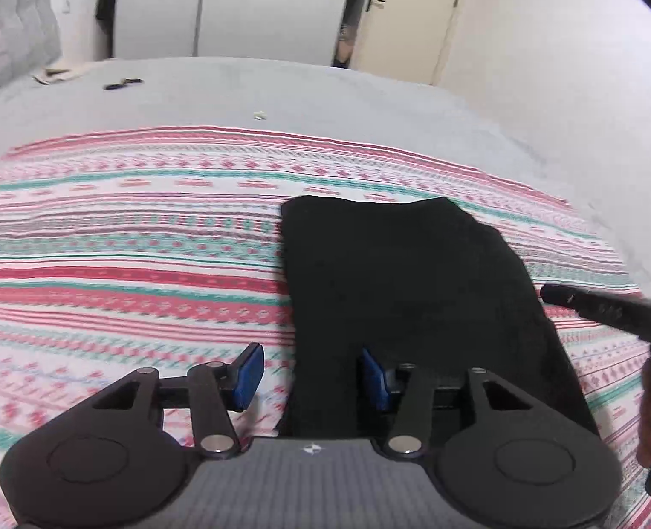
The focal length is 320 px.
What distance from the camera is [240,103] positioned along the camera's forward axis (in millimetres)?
523

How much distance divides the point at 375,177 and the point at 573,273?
1.048ft

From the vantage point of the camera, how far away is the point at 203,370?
3.69 inches

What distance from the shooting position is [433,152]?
1.716 feet

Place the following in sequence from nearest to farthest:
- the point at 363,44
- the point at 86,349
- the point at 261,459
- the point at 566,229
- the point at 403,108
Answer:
the point at 261,459 → the point at 86,349 → the point at 566,229 → the point at 403,108 → the point at 363,44

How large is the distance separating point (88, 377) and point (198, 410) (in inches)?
5.72

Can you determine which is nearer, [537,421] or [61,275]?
[537,421]

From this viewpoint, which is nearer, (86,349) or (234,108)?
(86,349)

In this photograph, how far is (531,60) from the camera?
44.08 inches

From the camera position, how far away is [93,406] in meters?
0.062

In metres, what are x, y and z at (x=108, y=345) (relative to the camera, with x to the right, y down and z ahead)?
(-0.142, 0.052, 0.168)

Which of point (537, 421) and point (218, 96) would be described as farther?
point (218, 96)

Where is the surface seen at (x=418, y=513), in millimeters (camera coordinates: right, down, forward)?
(16, 41, 39)

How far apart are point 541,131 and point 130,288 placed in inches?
66.63

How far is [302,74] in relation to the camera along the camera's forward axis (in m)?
0.806

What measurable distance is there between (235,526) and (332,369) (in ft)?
0.418

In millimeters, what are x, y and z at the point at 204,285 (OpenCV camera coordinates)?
(-89, 15, 221)

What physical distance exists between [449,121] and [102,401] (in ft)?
2.977

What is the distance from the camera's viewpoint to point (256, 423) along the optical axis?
16.0 centimetres

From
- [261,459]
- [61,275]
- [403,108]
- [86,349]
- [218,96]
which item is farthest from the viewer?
[403,108]

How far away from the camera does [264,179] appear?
338 millimetres

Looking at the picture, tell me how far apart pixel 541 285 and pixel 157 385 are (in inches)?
15.08

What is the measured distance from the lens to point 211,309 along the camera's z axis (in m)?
0.208
